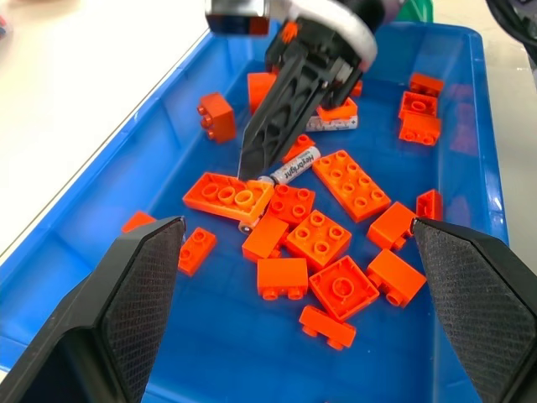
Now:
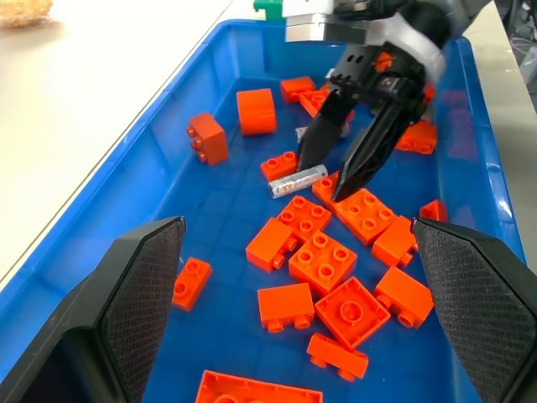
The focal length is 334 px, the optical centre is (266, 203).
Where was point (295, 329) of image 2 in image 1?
[289, 299]
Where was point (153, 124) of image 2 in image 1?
[166, 99]
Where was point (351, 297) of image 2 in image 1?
[344, 274]
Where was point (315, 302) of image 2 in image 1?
[309, 276]
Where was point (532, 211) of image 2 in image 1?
[525, 207]
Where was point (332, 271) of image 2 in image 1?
[327, 248]
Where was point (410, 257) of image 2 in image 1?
[403, 241]
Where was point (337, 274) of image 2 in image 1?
[332, 251]
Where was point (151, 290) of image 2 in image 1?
on the gripper
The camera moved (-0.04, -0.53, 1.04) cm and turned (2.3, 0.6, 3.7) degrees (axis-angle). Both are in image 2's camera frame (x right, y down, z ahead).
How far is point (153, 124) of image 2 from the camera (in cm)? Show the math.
Same point in image 1: (166, 99)
Lens distortion: small
With the camera's turn undone = (166, 99) rotated by (-2.3, -0.6, -3.7) degrees = (157, 120)
Shift in x = 157 − 153 = 4 px, too small to triangulate
Estimated depth ≈ 22.8 cm
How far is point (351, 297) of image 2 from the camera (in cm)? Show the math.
Same point in image 1: (344, 274)
Lens distortion: small
With the camera's turn undone = (344, 274) rotated by (-2.3, -0.6, -3.7) degrees = (346, 283)
Shift in y = 283 − 297 = -14 px
Pixels from centre = 283 − 203 = 80 px
Depth = (focal length × move down − pixels from centre × move ahead) ÷ shift = (334 × (-0.53) − 80 × 1.04) ÷ (-14) = (-177.02 − 83.2) ÷ (-14) = -260.22 ÷ (-14) = 18.6 cm
